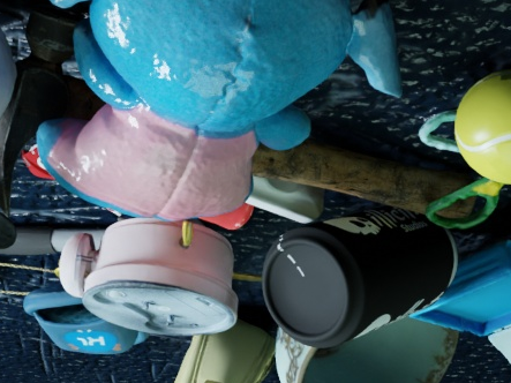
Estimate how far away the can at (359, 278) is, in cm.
73.2
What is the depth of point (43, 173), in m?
0.76
